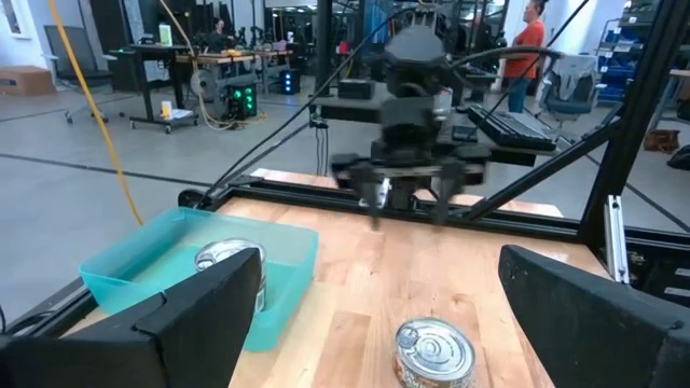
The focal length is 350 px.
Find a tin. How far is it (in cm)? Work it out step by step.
Location: (435, 350)
Edge pixels: (396, 352), (473, 352)
Size in the image = 473 - 396 = 77 px
Actual size ~ 8.4 cm
Depth = focal length * actual size / size in the image = 350 * 8.4 / 77 = 38.2 cm
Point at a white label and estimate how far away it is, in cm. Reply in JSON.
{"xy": [674, 291], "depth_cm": 65.2}
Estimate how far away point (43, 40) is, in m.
4.956
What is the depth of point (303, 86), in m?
6.116
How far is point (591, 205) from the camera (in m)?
0.643
